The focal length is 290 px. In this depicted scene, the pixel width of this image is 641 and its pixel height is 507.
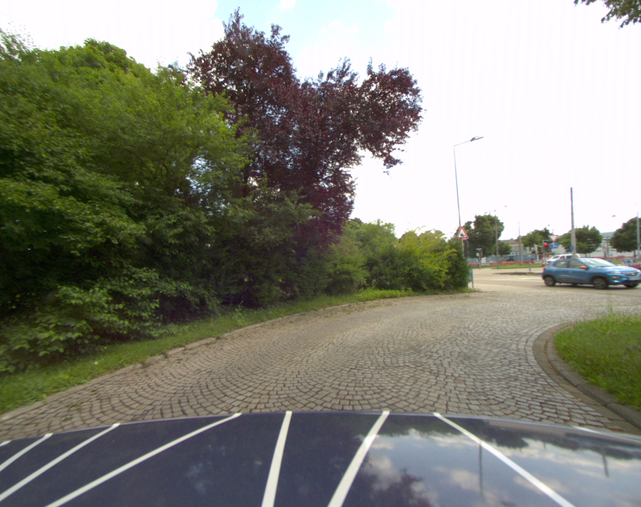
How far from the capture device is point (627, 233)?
259 feet

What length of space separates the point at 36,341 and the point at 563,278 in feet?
68.6

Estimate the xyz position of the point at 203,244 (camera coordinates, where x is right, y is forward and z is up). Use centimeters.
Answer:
(-321, 746, 23)

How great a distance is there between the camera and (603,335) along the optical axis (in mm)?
6836

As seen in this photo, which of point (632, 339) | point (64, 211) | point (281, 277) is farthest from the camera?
point (281, 277)

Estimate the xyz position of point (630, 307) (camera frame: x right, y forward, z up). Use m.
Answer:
(10.84, 11.42, -1.96)

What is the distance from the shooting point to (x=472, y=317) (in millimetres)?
10308

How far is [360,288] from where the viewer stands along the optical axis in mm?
15424

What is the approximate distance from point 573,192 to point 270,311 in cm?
4785

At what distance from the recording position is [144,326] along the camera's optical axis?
5.57 m

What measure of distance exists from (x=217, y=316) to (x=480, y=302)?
468 inches

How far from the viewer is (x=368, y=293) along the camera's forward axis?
15.4 metres

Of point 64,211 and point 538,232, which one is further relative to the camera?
point 538,232

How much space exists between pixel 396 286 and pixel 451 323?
18.8 ft

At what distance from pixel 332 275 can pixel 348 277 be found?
2.63ft

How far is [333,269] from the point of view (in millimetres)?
13836

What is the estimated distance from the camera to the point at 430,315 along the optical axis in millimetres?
10763

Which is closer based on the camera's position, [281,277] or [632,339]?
[632,339]

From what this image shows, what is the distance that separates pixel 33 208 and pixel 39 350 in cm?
191

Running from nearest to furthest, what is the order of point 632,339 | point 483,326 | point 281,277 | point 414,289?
point 632,339, point 483,326, point 281,277, point 414,289

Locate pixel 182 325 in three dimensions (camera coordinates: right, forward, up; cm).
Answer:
(-390, 757, -203)

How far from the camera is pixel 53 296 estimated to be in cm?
421

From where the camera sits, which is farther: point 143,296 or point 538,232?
point 538,232
